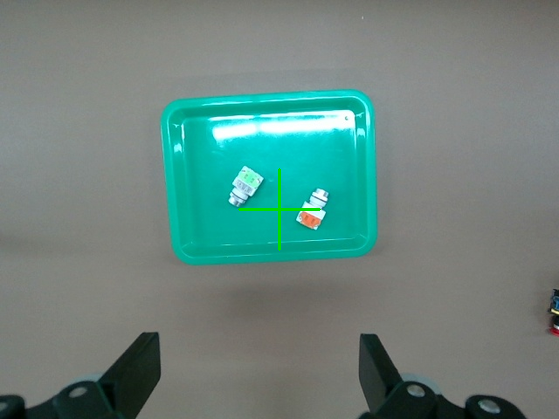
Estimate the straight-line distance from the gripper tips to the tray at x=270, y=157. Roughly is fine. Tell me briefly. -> 42 centimeters, roughly.
